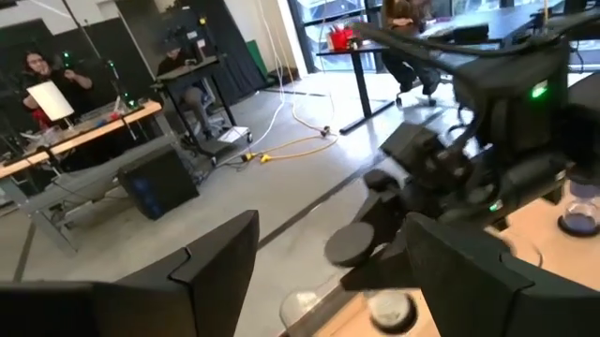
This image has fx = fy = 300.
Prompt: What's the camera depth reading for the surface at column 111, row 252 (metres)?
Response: 2.32

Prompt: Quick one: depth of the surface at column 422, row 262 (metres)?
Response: 0.09

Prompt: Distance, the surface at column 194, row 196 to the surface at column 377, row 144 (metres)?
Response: 1.69

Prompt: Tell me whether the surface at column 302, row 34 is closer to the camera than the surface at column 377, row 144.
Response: No.

